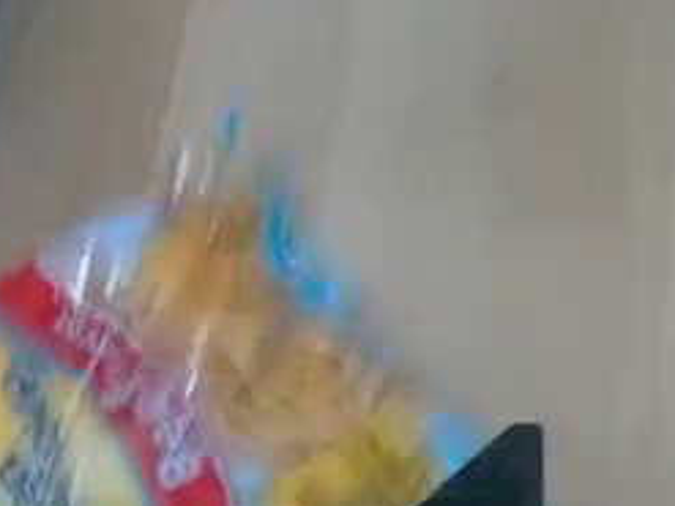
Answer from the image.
Point (465, 9) to point (400, 335), how far (inches)? Digits only. -> 3.6
Tell me if point (386, 340) is nearer to the camera than 6 inches. Reply YES or NO. -> NO
Can you tell how far point (239, 113) is from the camera (inches)? Digits only. -> 9.9
What's the camera's distance to point (247, 140) (inches)? Digits only. -> 9.8
What's the range from the camera to point (608, 209) (inches)? Digits only. -> 8.7
